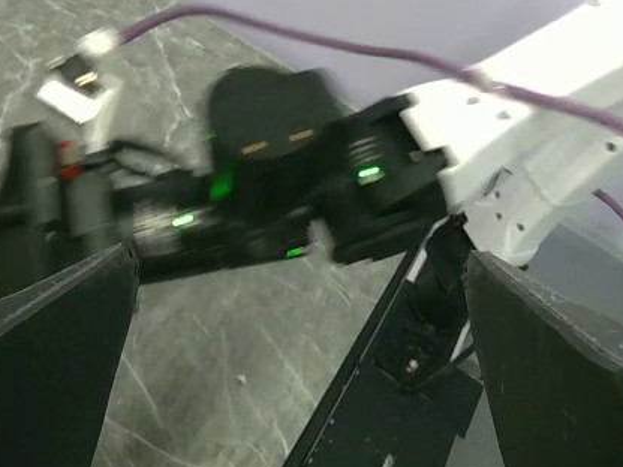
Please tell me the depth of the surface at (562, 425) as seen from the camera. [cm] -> Approximately 9.1 centimetres.
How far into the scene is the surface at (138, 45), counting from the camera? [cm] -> Approximately 78.1 centimetres.
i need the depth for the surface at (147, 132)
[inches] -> It's roughly 27.4 inches from the lens.
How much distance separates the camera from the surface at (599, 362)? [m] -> Somewhere near 0.079 metres.
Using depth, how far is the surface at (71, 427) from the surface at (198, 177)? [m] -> I'd say 0.217 metres.
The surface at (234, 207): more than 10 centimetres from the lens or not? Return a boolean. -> true
